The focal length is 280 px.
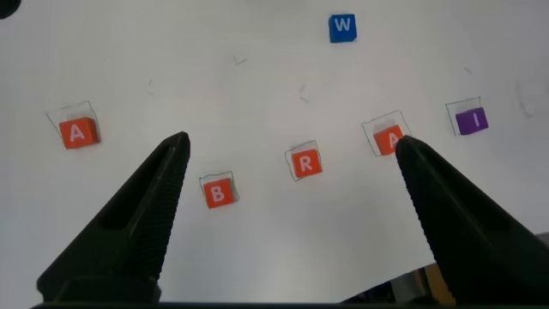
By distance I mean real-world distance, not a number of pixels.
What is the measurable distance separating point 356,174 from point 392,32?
194 mm

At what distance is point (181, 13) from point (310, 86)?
18.0cm

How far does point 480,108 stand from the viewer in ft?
1.178

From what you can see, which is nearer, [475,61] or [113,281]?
[113,281]

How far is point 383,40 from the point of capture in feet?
1.185

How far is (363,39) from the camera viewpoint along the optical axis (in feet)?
1.175

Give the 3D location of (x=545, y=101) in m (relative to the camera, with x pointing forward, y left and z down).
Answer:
(0.388, -0.390, -0.073)

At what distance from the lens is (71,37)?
32.0 centimetres

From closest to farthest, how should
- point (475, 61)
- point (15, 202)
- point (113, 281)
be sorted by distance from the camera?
point (113, 281) → point (15, 202) → point (475, 61)

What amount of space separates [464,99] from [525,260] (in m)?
0.381

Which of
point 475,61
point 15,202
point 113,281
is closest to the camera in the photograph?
point 113,281

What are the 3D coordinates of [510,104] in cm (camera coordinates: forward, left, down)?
(38.2, -33.6, -6.9)

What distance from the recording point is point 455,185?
0.295 feet

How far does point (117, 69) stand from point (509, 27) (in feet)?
1.717

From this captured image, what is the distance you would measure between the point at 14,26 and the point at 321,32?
0.360m

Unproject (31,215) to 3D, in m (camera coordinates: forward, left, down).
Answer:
(0.314, 0.273, 0.071)

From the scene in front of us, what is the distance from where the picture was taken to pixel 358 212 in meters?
0.355

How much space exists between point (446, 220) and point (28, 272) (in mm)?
417

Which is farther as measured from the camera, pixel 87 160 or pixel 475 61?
pixel 475 61

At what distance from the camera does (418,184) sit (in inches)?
4.08

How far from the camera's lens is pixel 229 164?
1.109ft

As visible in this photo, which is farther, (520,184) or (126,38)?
(520,184)

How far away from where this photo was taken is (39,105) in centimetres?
31.6
